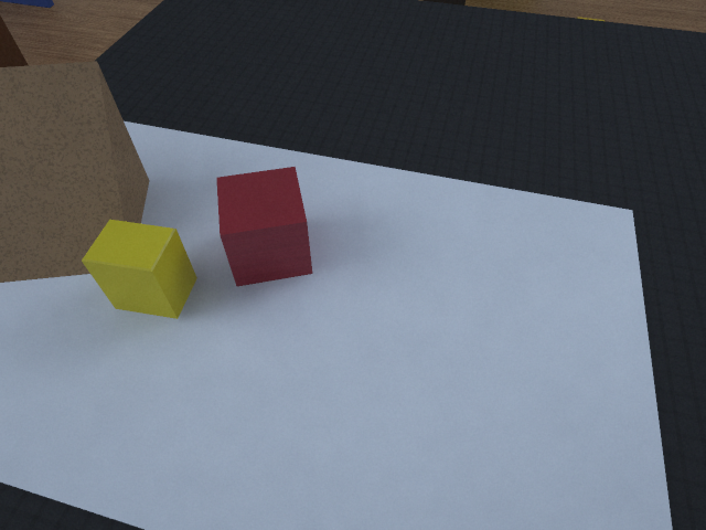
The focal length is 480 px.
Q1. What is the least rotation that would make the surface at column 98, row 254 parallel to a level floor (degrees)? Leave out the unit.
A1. 0

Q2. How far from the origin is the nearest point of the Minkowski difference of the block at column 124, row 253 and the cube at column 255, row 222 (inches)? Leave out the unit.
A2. 0.9

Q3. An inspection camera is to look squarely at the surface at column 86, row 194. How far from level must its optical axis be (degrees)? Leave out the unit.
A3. 42

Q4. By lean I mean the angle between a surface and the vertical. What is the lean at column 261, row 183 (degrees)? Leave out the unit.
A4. 90

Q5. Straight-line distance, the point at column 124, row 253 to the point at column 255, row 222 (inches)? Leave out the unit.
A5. 2.5

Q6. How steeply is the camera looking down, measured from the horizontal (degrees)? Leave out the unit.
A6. 52

